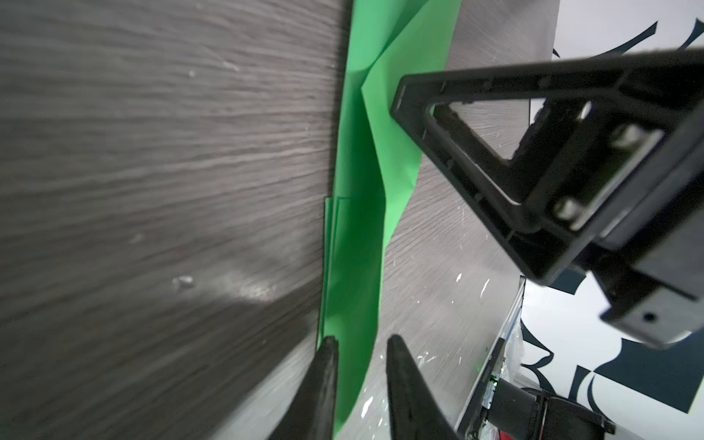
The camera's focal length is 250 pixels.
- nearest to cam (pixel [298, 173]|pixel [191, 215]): pixel [191, 215]
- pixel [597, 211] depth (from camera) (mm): 68
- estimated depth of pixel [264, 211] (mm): 79
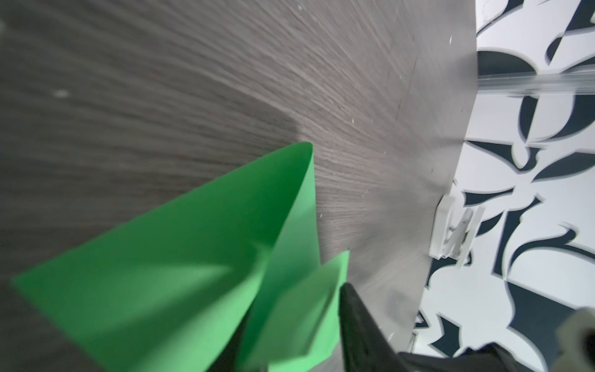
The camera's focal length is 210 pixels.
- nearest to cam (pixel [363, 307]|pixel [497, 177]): pixel [363, 307]
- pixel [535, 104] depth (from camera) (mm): 539
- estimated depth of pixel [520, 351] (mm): 514
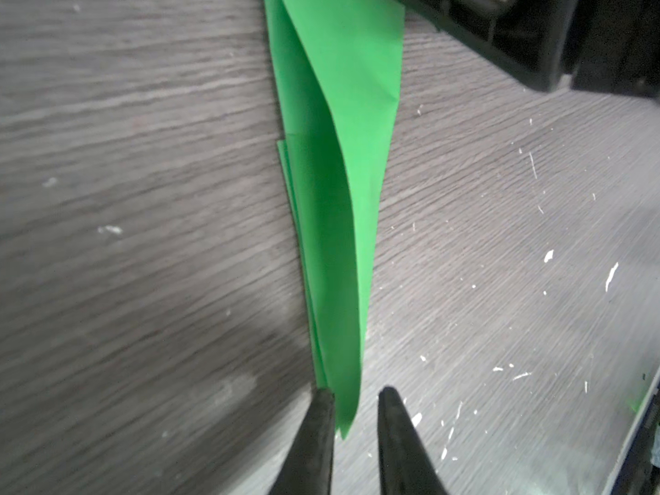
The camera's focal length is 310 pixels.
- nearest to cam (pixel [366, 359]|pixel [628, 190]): pixel [366, 359]
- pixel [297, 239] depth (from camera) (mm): 105
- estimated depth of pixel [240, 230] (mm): 96
